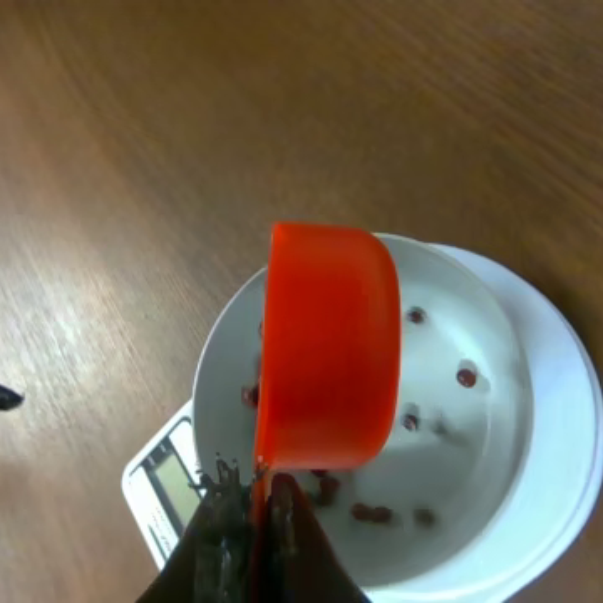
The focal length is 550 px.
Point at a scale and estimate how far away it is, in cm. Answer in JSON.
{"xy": [533, 528], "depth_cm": 18.9}
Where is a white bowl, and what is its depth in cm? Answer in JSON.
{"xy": [441, 471], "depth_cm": 19.8}
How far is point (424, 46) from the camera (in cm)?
31.4
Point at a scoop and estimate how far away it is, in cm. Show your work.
Location: (332, 309)
Edge pixels: (263, 345), (398, 354)
Size in the image = √((398 − 263)² + (354 − 345)²) = 135 px
Physical size ≈ 2.6 cm
Distance from the camera = focal length × physical size ÷ size in the image = 550 × 2.6 ÷ 135 = 10.6 cm
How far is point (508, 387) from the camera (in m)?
0.178
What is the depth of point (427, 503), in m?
0.197
